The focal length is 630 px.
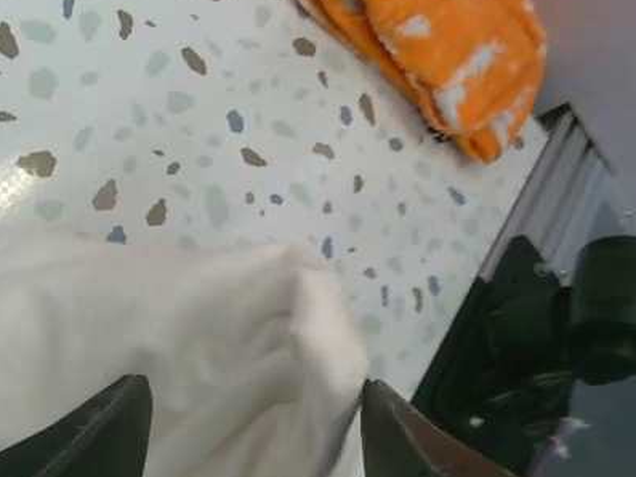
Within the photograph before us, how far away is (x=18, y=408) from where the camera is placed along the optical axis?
0.716ft

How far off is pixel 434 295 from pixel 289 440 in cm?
34.7

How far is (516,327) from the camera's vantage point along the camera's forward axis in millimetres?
466

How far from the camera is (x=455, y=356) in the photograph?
0.470 metres

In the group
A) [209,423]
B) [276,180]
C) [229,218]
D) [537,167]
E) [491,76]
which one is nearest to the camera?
[209,423]

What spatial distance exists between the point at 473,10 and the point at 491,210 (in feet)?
0.541

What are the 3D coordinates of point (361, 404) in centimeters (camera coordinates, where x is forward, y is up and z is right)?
(14.5, -3.9, 1.0)

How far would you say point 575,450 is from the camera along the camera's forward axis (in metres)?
0.535

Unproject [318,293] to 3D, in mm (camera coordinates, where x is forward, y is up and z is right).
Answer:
(152, -14, 0)

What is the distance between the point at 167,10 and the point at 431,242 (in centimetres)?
25.5

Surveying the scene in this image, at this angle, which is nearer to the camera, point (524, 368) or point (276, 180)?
point (276, 180)

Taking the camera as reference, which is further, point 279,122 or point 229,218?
point 279,122

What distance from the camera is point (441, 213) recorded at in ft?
1.686

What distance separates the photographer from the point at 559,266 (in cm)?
59.0

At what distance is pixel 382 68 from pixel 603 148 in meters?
0.322

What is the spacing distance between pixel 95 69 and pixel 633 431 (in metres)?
0.563

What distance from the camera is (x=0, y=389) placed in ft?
0.717

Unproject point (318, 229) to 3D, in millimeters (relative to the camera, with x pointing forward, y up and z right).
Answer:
(430, 5, 0)

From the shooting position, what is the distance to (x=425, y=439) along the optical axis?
0.101 meters

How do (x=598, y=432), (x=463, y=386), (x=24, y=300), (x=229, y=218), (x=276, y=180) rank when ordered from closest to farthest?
1. (x=24, y=300)
2. (x=229, y=218)
3. (x=276, y=180)
4. (x=463, y=386)
5. (x=598, y=432)

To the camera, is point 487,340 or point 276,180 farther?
point 487,340

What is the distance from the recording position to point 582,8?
0.618 m

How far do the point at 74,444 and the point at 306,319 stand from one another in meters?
0.064
